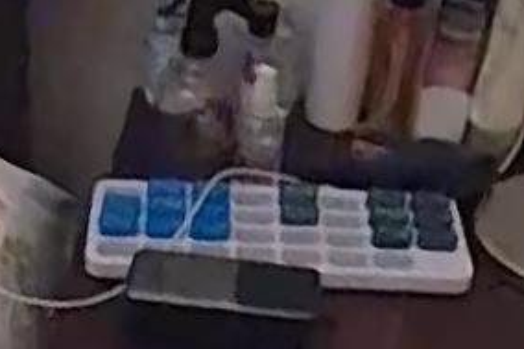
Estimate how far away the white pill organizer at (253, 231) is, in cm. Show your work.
Edge pixels: (86, 223), (467, 240)
Real size ~ 28.8 cm
Apparent size = sqrt((467 - 86)**2 + (240 - 223)**2) = 381 px
Focal length ~ 1150 px
Distance = focal length * real size / apparent size = 1150 * 28.8 / 381 = 86.9 cm
